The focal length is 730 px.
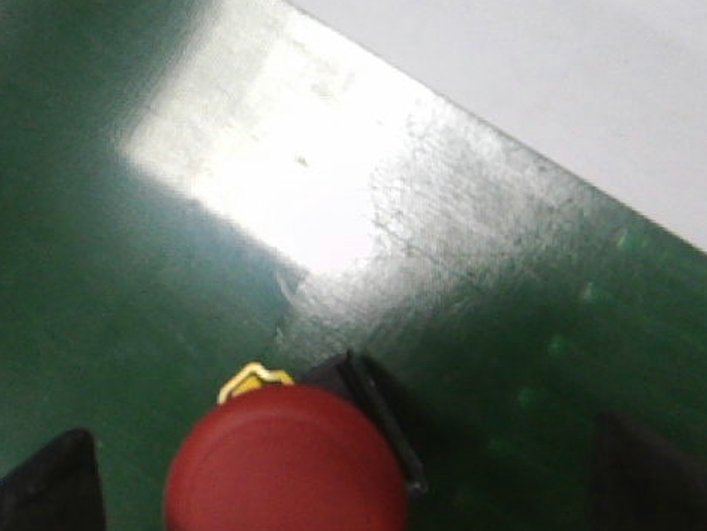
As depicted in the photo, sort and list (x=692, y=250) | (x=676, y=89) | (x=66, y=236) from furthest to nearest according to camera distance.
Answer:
(x=676, y=89) → (x=66, y=236) → (x=692, y=250)

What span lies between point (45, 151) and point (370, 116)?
0.085m

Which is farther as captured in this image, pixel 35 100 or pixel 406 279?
pixel 35 100

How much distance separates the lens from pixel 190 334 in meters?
0.180

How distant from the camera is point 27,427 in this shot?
18.4 centimetres

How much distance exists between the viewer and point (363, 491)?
10.3cm

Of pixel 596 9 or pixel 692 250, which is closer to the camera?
pixel 692 250

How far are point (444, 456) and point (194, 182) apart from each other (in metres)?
0.089

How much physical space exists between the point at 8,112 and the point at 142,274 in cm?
5.8

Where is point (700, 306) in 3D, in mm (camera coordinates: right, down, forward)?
(76, 9, 162)

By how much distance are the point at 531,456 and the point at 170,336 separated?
3.55 inches

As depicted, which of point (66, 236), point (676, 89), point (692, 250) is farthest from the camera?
point (676, 89)

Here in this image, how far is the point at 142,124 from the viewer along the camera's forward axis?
0.186 metres

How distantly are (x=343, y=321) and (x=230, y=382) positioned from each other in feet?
0.099

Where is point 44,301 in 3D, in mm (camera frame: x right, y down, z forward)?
(-78, 9, 187)

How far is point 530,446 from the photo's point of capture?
0.543ft

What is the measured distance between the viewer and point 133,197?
185 millimetres

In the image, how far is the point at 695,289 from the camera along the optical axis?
0.532ft

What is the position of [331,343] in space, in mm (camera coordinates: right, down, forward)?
(-5, 19, 174)

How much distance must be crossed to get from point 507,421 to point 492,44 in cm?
13.6

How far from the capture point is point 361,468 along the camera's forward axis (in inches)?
4.11

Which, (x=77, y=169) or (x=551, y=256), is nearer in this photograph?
(x=551, y=256)

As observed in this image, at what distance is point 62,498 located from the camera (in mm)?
99
